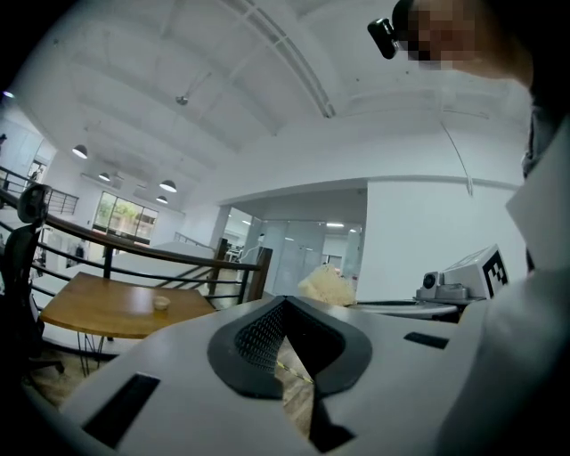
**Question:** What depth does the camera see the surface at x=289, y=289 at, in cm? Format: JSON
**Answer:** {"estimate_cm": 364}

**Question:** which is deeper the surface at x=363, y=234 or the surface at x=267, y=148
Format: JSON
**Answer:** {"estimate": "surface at x=363, y=234"}

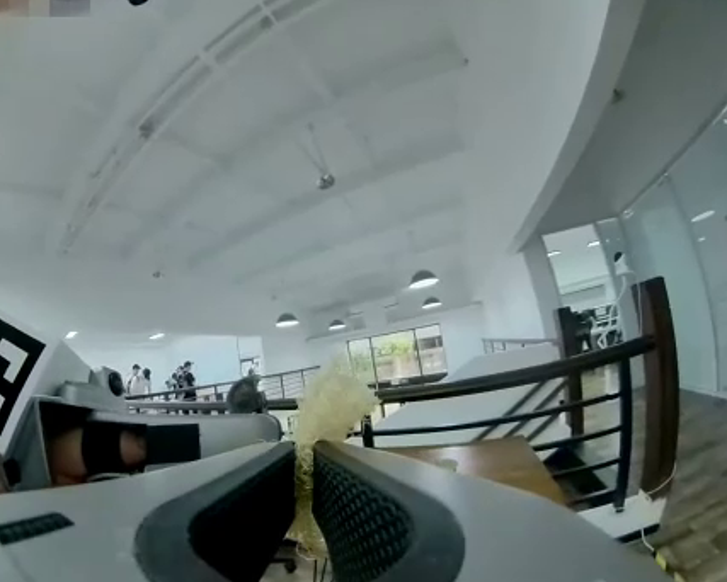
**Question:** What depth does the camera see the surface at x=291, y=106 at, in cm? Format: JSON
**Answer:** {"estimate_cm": 234}

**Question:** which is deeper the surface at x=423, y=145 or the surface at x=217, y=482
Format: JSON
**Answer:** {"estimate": "surface at x=423, y=145"}

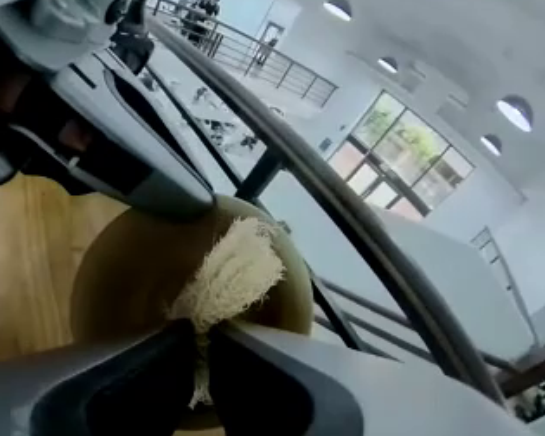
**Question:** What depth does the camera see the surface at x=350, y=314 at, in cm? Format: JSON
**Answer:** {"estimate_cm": 219}

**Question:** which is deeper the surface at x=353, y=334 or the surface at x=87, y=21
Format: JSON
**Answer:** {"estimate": "surface at x=353, y=334"}

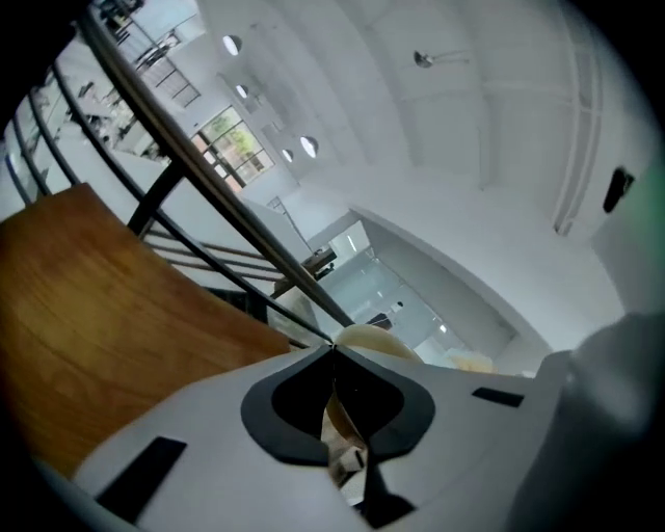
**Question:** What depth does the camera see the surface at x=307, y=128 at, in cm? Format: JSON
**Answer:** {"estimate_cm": 417}

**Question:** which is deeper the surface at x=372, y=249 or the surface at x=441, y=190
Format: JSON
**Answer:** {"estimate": "surface at x=372, y=249"}

